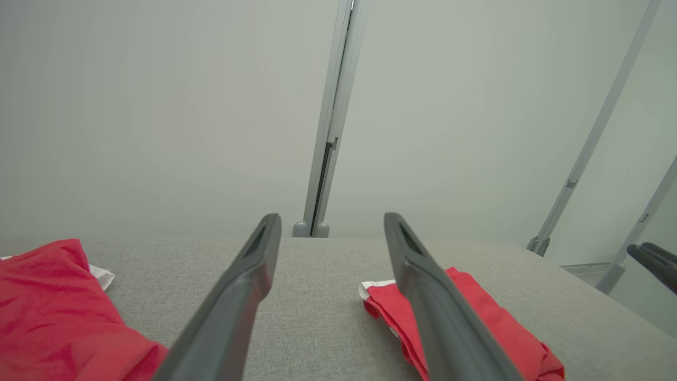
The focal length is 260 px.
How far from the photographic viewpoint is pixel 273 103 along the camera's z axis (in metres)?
0.632

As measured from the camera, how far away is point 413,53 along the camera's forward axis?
2.223ft

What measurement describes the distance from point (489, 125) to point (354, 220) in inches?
21.00

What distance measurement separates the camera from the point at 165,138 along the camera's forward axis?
23.34 inches

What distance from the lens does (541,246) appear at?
1094mm

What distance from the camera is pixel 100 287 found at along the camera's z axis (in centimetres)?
23.7

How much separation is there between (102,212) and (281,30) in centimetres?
61.1

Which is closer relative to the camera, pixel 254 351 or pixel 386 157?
pixel 254 351

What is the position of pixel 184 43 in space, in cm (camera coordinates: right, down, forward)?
(-32.7, -34.3, 53.4)

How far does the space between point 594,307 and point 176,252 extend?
25.61 inches

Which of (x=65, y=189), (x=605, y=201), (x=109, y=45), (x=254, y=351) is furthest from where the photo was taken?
(x=605, y=201)

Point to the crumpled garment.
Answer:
(48, 307)

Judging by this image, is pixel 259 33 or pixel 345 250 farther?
pixel 259 33

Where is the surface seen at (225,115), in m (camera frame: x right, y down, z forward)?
(-0.270, -0.212, 0.611)

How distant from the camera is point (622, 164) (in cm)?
105.3

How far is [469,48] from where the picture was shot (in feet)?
2.332

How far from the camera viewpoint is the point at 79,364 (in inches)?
5.85

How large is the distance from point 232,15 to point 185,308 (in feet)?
1.923
